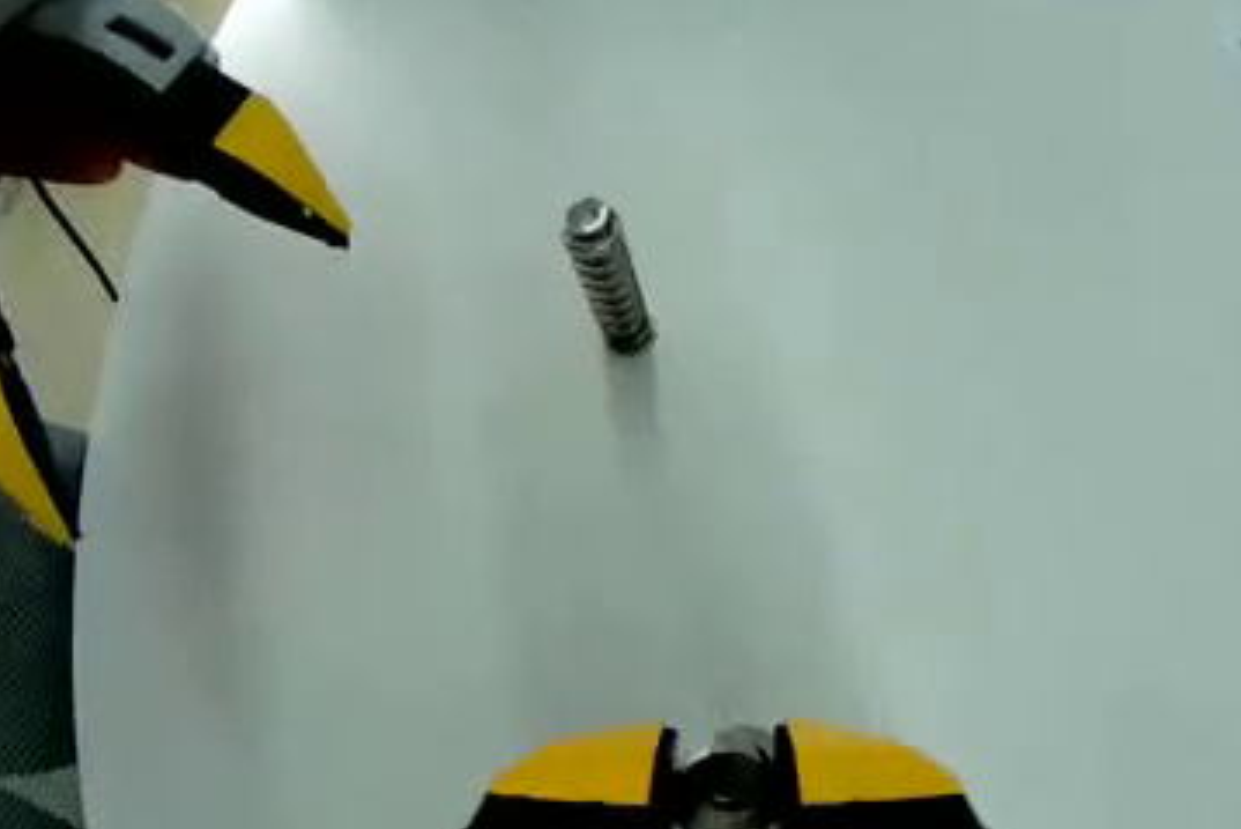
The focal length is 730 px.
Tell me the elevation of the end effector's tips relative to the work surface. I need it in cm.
Roughly 5.1 centimetres
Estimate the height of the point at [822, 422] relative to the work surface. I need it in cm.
Roughly 0.0 centimetres
